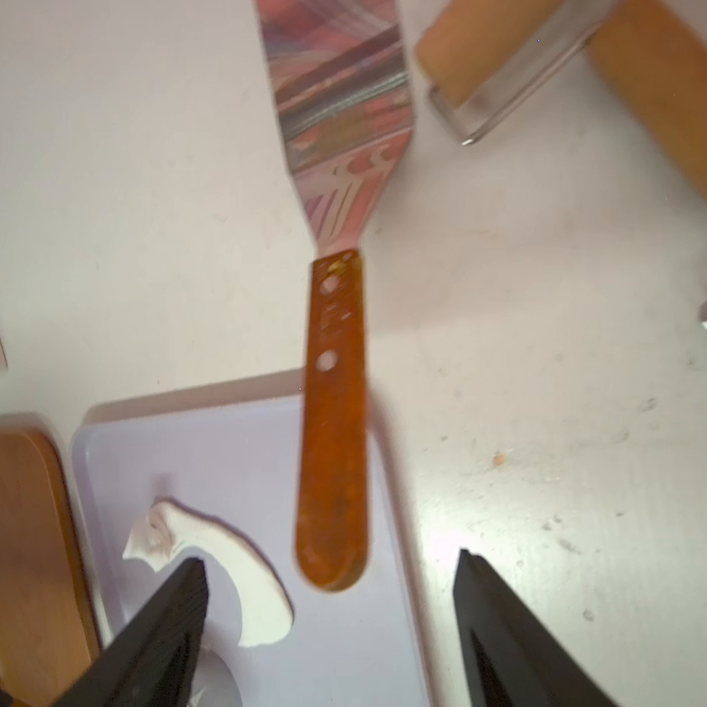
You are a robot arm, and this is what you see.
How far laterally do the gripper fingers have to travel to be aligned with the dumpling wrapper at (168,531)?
left by 13.0 centimeters
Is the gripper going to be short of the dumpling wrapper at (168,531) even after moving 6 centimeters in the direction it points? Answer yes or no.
yes
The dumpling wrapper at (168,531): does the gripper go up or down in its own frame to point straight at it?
down
